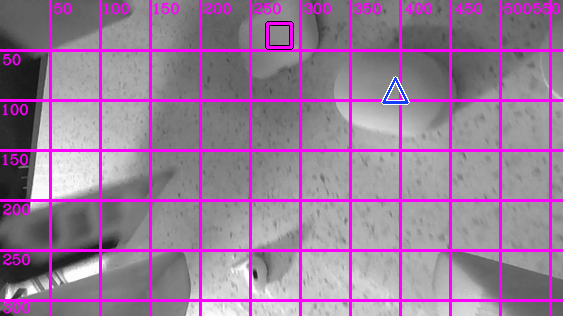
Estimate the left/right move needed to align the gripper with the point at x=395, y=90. right: 1.6 inches
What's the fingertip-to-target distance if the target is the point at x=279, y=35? about 6.6 inches
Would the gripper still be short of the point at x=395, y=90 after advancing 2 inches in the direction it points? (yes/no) yes
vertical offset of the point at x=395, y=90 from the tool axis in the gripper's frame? up: 0.5 inches
